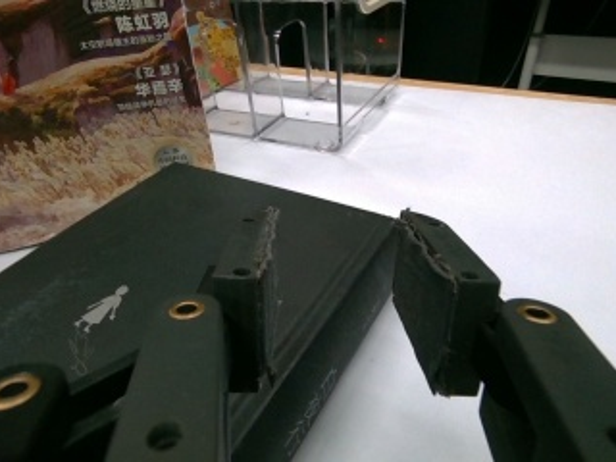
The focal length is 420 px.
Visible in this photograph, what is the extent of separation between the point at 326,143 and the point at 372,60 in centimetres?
8.1

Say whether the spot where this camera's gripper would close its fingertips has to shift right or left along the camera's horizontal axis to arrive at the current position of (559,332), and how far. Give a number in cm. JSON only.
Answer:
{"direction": "right", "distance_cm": 3.2}

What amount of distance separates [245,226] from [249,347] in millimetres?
30

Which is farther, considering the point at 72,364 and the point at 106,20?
the point at 106,20

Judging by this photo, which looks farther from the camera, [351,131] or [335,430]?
[351,131]

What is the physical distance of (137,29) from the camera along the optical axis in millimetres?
228

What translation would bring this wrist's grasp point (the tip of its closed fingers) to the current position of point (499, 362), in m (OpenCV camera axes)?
(0.024, 0.015, -0.044)

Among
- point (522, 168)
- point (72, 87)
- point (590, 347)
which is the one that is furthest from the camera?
point (522, 168)

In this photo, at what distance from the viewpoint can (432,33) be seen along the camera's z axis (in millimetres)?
1573

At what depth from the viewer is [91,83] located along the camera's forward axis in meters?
0.233

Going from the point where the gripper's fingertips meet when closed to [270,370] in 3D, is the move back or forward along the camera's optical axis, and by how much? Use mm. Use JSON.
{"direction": "back", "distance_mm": 29}

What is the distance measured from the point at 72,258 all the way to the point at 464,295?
0.182 metres

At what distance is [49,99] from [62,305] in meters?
0.127

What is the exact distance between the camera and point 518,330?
0.216ft

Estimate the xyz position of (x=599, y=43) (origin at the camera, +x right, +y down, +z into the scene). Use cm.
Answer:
(104.7, -67.5, 150.4)

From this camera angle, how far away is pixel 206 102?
0.430 meters

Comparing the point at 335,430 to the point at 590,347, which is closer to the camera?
the point at 590,347

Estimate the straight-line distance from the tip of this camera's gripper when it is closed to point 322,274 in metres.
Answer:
0.058

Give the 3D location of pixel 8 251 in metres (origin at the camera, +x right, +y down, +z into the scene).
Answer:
(-0.188, 0.013, 0.258)

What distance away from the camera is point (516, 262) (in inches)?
8.72

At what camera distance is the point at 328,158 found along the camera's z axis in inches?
12.91

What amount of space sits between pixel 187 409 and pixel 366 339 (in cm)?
14.6

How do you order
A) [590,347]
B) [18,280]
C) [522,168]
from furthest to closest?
1. [522,168]
2. [18,280]
3. [590,347]

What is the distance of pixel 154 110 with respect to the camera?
250 millimetres

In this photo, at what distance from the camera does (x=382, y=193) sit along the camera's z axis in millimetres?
283

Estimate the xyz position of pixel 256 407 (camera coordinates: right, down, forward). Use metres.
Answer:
(-0.015, 0.053, 0.126)

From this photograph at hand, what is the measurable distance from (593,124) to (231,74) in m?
0.358
